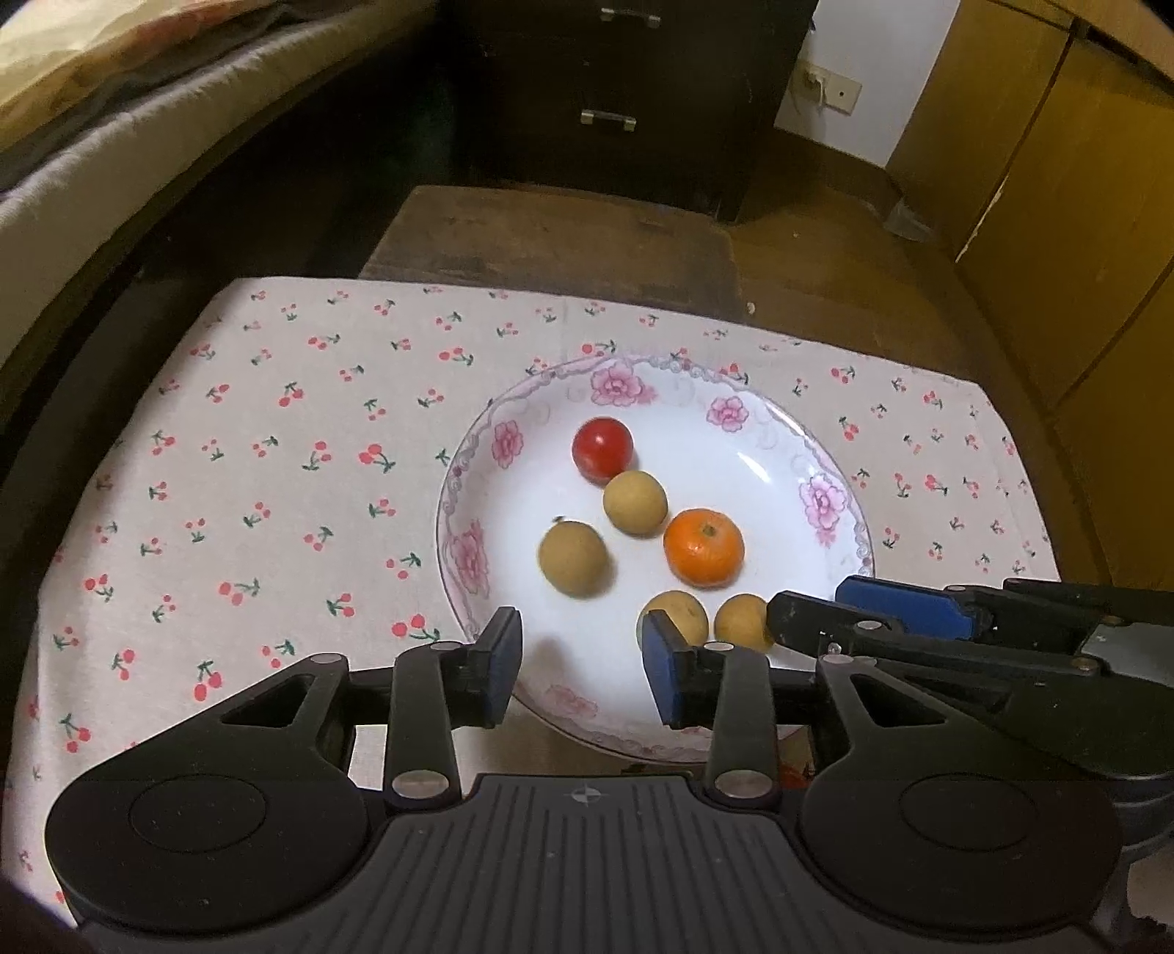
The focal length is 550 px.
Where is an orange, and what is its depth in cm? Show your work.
Location: (703, 541)
Opposite edges: (664, 548), (744, 548)
Size in pixels = 744 − 664 = 80 px
True size ≈ 3.4 cm
Distance = focal length × true size ÷ size in pixels = 550 × 3.4 ÷ 80 = 23.4 cm
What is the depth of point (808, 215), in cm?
104.6
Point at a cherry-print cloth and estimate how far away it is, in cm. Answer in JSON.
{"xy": [254, 525], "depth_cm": 21.8}
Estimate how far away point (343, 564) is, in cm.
21.8
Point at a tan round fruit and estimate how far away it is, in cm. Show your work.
Location: (633, 494)
Opposite edges: (612, 479), (659, 526)
Size in pixels = √((659 − 612)² + (526 − 479)²) = 66 px
True size ≈ 2.8 cm
Distance = focal length × true size ÷ size in pixels = 550 × 2.8 ÷ 66 = 23.3 cm
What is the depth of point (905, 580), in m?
0.258
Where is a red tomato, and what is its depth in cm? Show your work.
Location: (601, 448)
Opposite edges: (576, 466), (627, 430)
Size in pixels = √((627 − 576)² + (466 − 430)²) = 62 px
True size ≈ 2.8 cm
Distance = focal length × true size ÷ size in pixels = 550 × 2.8 ÷ 62 = 24.8 cm
